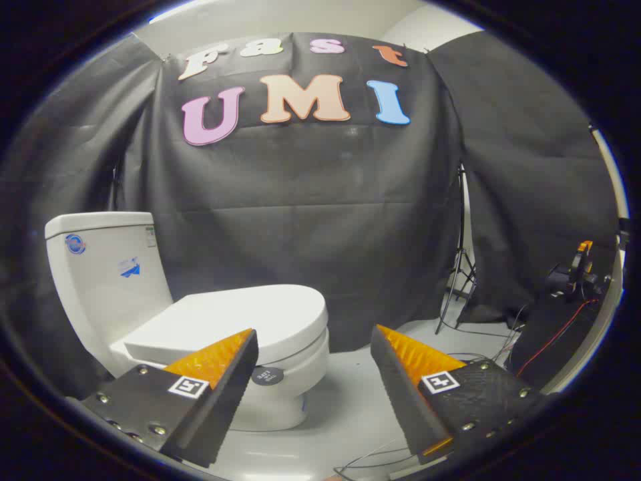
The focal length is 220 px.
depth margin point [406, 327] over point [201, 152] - 27.5 cm
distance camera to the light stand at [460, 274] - 103.5 cm
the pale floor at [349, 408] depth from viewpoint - 47.7 cm
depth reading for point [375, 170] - 81.5 cm
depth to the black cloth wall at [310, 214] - 81.7 cm
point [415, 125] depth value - 78.5 cm
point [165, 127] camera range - 72.8 cm
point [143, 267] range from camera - 45.3 cm
